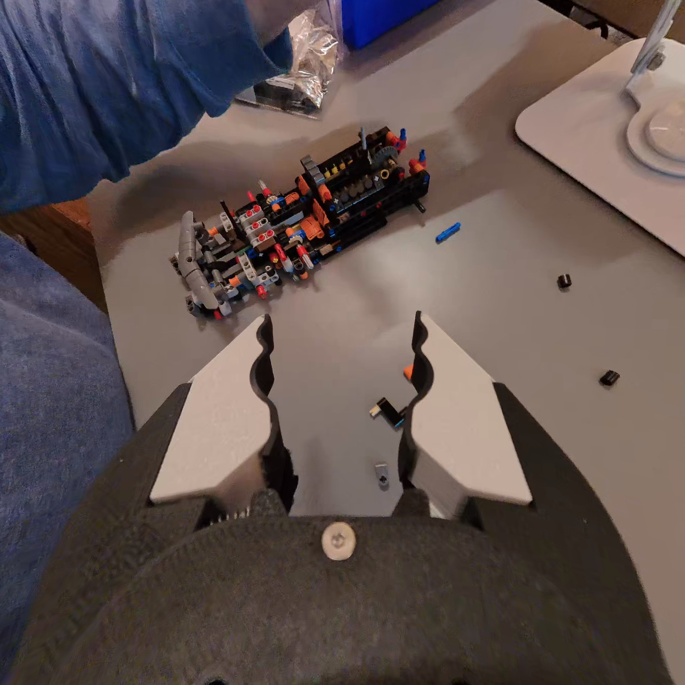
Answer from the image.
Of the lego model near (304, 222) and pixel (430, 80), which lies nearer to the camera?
The lego model near (304, 222)

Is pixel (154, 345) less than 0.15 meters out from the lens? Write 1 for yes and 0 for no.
0

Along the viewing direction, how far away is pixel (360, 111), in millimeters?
325 millimeters

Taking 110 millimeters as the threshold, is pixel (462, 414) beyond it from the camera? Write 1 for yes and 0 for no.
0

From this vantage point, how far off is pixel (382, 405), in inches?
8.5 inches

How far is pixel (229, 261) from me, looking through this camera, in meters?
0.281 meters

